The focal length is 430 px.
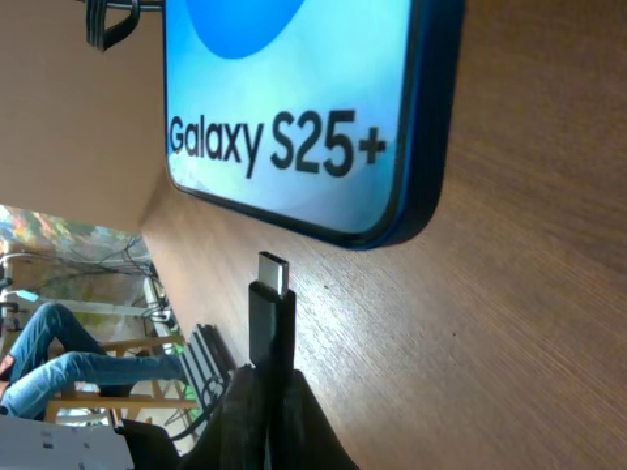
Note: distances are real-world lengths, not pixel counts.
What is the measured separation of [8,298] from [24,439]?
2.076 m

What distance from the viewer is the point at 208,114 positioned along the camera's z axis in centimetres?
8.5

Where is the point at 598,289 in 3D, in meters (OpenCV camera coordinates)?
(0.167, 0.032, 0.263)

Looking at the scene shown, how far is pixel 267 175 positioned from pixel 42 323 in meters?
1.951

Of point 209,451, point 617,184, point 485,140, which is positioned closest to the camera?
point 209,451

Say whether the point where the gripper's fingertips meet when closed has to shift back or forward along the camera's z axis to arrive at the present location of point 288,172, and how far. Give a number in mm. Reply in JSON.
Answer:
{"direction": "back", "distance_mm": 28}

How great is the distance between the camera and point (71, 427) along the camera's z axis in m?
0.304

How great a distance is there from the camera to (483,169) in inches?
12.94

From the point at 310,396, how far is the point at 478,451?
0.265m

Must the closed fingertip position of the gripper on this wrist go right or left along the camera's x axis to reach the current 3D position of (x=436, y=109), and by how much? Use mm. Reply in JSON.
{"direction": "right", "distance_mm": 23}

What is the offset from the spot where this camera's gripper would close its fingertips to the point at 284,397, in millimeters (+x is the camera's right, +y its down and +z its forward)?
(3, -3, -13)

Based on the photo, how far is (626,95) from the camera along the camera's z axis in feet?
0.896

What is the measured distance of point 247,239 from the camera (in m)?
0.531

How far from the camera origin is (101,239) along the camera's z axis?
238.7cm

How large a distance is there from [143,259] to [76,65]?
6.744 feet

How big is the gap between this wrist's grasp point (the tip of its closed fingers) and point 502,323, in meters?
0.245

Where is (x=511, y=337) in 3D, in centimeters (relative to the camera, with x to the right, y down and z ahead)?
(13.0, 6.8, 29.1)

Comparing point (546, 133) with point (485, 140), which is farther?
point (485, 140)

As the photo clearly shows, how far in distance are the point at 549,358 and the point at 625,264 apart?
0.229ft

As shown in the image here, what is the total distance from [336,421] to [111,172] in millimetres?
585

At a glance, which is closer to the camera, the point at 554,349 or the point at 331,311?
the point at 554,349

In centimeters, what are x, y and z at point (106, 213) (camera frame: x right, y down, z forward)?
(-38.9, -4.1, 76.5)

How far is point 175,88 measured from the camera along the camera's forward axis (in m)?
0.096

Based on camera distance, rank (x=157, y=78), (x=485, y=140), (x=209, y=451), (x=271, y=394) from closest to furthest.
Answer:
1. (x=209, y=451)
2. (x=271, y=394)
3. (x=485, y=140)
4. (x=157, y=78)

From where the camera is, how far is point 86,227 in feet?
7.679

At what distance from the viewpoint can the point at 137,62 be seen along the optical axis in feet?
2.134

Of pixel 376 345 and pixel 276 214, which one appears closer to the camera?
pixel 276 214
